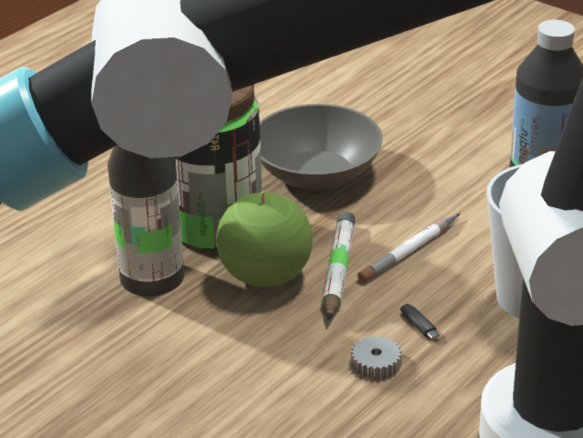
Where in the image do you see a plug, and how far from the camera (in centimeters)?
(419, 321), 115.2 centimeters

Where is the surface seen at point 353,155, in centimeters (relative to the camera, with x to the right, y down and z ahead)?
(5.6, -5.7, 134.5)

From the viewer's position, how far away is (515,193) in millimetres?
961

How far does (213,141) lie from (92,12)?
477 millimetres

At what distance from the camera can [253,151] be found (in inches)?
47.60

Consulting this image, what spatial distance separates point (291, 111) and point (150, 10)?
0.531m

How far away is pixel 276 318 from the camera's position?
117.2cm

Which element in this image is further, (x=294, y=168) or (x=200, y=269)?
(x=294, y=168)

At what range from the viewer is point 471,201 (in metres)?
1.298

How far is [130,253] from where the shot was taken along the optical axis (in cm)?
117.7

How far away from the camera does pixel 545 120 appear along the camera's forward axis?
50.02 inches

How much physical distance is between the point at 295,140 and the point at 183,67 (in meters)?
0.545

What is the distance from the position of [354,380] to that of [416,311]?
87mm

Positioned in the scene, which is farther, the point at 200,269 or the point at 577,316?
the point at 200,269

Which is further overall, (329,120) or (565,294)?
(329,120)

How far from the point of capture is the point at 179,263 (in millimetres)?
1199

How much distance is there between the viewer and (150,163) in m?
1.133

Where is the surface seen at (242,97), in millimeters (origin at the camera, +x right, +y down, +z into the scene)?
(-38, -96, 1180)
